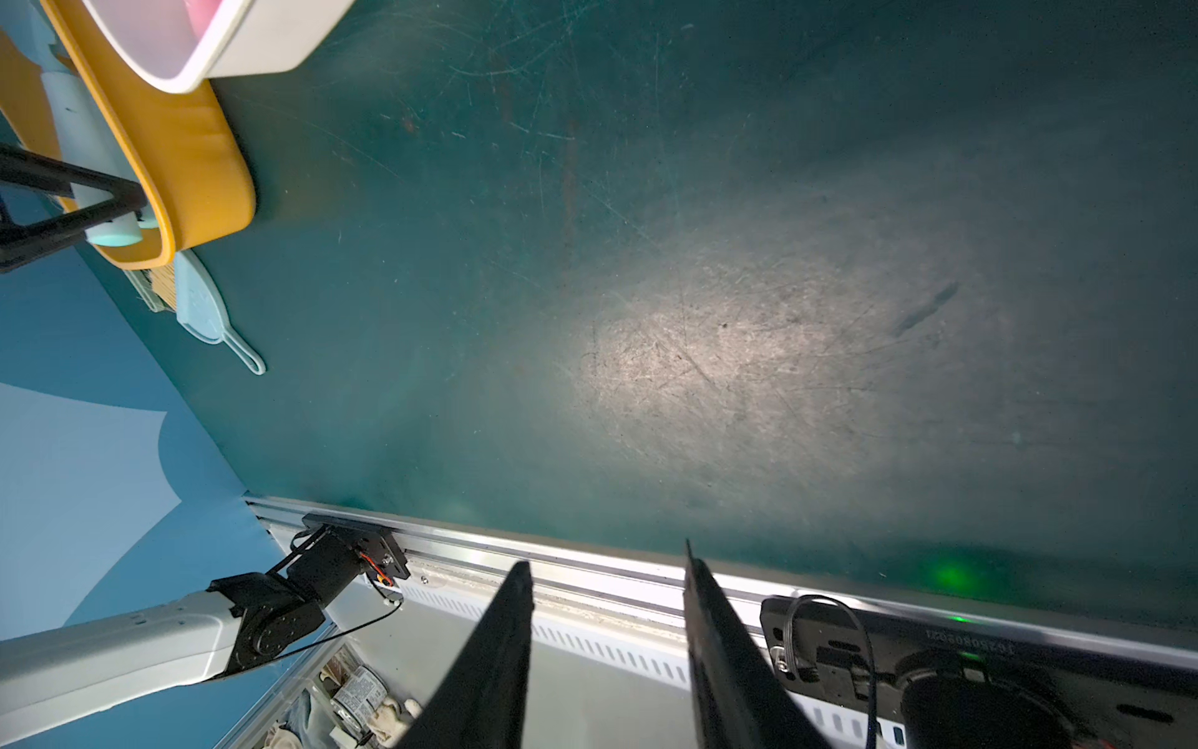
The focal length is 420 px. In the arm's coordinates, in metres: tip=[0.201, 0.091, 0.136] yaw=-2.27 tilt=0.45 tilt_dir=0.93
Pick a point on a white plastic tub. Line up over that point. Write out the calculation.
White plastic tub: at (259, 35)
Where the gripper would land: (722, 347)
Gap right in the image ≈ -0.217 m
Gap up in the image ≈ 0.120 m
Image right, in the arm's axes = (cos(yaw), sin(yaw)) = (cos(-2.27), sin(-2.27)) = (-0.644, -0.765)
Image up, in the arm's axes = (-sin(yaw), cos(yaw)) = (0.765, -0.644)
Move = gap right * image right + gap up * image up = -0.217 * (-0.644, -0.765) + 0.120 * (0.765, -0.644) = (0.232, 0.089) m
Goal = tip + move = (0.201, 0.091) + (0.232, 0.089) = (0.433, 0.180) m
Distance to move = sqrt(0.232^2 + 0.089^2) = 0.248 m
Lined up before the move (within 0.02 m)? 0.248 >= 0.02, so no
